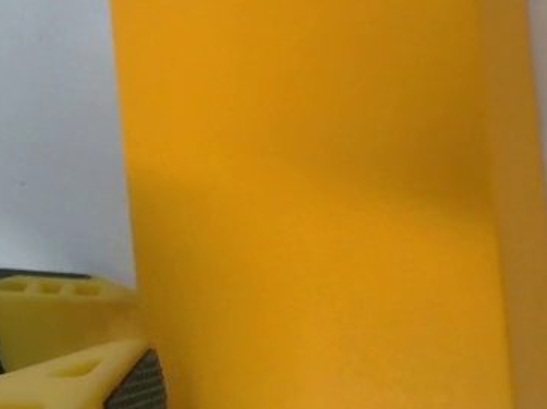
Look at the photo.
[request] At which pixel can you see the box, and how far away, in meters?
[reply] <322, 234>, 0.14m
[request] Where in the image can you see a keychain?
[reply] not in view
